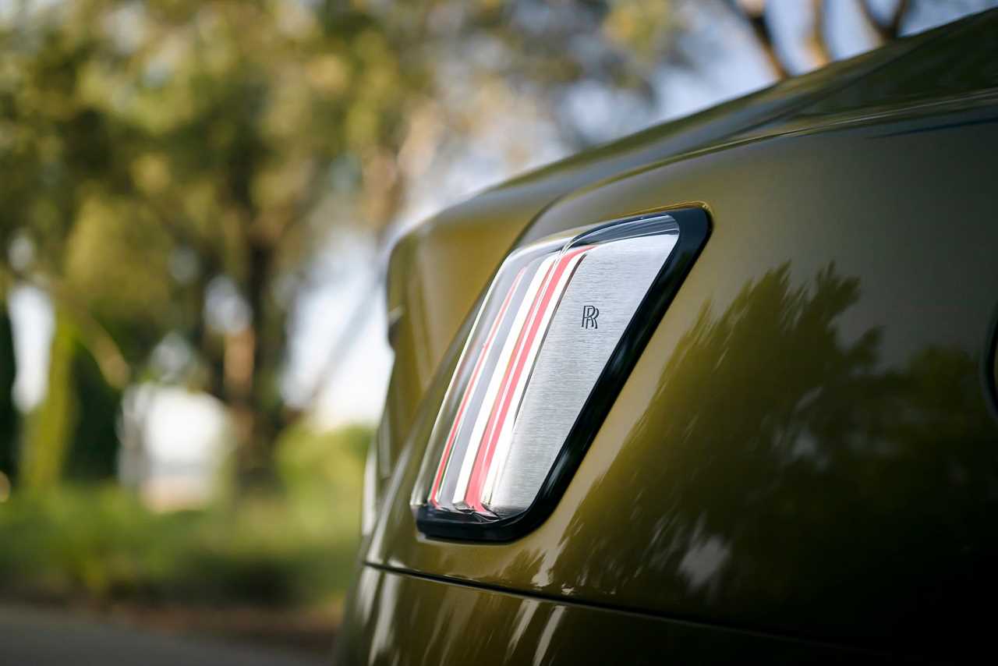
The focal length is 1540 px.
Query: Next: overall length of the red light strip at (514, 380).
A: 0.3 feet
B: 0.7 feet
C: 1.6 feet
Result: B
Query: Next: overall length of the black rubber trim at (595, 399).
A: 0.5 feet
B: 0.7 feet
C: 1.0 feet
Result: C
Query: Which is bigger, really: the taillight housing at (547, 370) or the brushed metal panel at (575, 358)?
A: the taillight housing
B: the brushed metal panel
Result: A
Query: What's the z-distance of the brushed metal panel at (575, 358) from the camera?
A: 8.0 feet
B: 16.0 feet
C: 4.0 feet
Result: C
